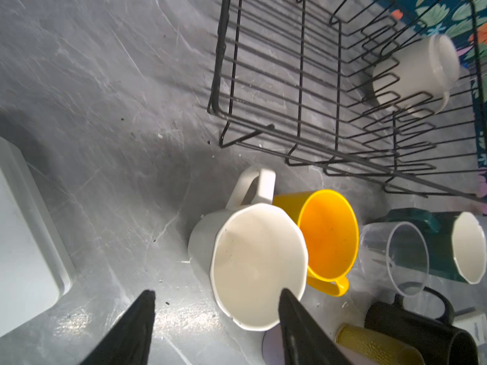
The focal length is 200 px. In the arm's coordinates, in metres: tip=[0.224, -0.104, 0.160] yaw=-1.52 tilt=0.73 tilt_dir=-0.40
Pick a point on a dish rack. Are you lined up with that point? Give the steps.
Dish rack: pixel (299, 52)
Where the gripper would land if it went straight down: (167, 257)
Error right in the picture ≈ 0.204 m
Error up in the picture ≈ 0.299 m
Picture right, in the arm's axes = (cos(yaw), sin(yaw)) = (cos(-1.52), sin(-1.52)) = (0.051, -0.999)
Picture up, in the arm's axes = (-sin(yaw), cos(yaw)) = (0.999, 0.051)
Move = error right · picture right + error up · picture up = 0.204 · (0.051, -0.999) + 0.299 · (0.999, 0.051) = (0.309, -0.189) m
Target = tip + move = (0.224, -0.104) + (0.309, -0.189) = (0.533, -0.293) m
Length of the move = √(0.309² + (-0.189)²) = 0.362 m
Lined up (within 0.02 m)? 0.362 ≥ 0.02, so no
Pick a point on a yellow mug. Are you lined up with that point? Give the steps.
Yellow mug: pixel (320, 210)
Where the gripper would land if it went straight down: (167, 257)
Error right in the picture ≈ 0.163 m
Error up in the picture ≈ 0.047 m
Picture right, in the arm's axes = (cos(yaw), sin(yaw)) = (cos(-1.52), sin(-1.52)) = (0.051, -0.999)
Picture up, in the arm's axes = (-sin(yaw), cos(yaw)) = (0.999, 0.051)
Move = error right · picture right + error up · picture up = 0.163 · (0.051, -0.999) + 0.047 · (0.999, 0.051) = (0.055, -0.160) m
Target = tip + move = (0.224, -0.104) + (0.055, -0.160) = (0.279, -0.264) m
Length of the move = √(0.055² + (-0.160)²) = 0.169 m
Lined up (within 0.02 m)? 0.169 ≥ 0.02, so no
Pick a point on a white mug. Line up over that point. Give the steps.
White mug: pixel (425, 70)
Where the gripper would land if it went straight down: (167, 257)
Error right in the picture ≈ 0.338 m
Error up in the picture ≈ 0.234 m
Picture right, in the arm's axes = (cos(yaw), sin(yaw)) = (cos(-1.52), sin(-1.52)) = (0.051, -0.999)
Picture up, in the arm's axes = (-sin(yaw), cos(yaw)) = (0.999, 0.051)
Move = error right · picture right + error up · picture up = 0.338 · (0.051, -0.999) + 0.234 · (0.999, 0.051) = (0.251, -0.326) m
Target = tip + move = (0.224, -0.104) + (0.251, -0.326) = (0.475, -0.430) m
Length of the move = √(0.251² + (-0.326)²) = 0.411 m
Lined up already (within 0.02 m)? 0.411 ≥ 0.02, so no
